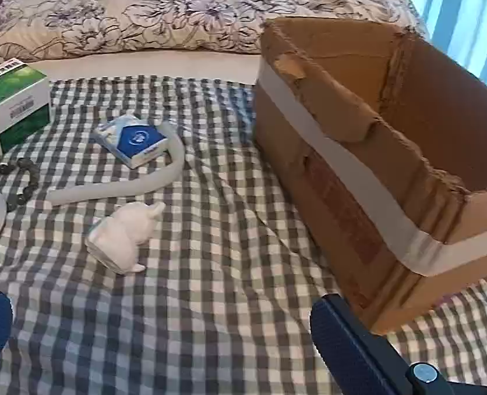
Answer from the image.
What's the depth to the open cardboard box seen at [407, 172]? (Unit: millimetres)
200 mm
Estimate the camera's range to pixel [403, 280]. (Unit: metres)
0.223 m
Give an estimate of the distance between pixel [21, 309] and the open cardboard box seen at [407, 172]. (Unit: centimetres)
29.0 cm
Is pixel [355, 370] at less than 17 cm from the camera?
yes
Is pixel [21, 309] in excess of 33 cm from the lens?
no
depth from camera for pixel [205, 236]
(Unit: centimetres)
32.4 cm
